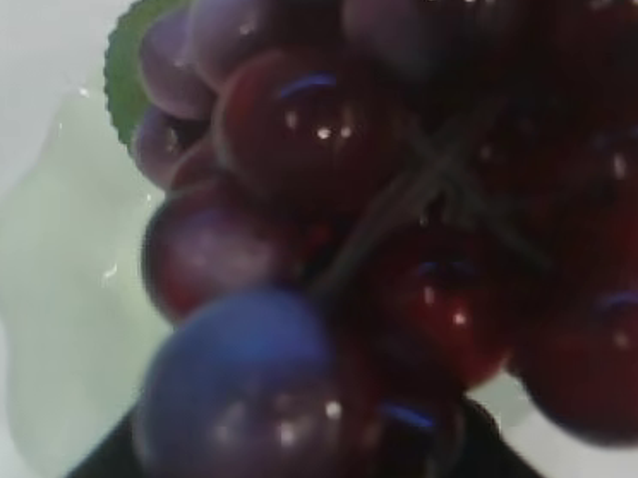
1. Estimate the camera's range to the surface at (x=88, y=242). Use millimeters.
346
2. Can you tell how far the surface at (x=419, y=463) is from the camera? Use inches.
3.3
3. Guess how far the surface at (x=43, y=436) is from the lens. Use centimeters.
29.2
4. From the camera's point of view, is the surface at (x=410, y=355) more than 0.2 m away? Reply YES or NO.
NO
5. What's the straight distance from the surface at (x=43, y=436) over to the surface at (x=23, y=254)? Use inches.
2.7
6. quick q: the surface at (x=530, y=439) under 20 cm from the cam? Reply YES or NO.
NO
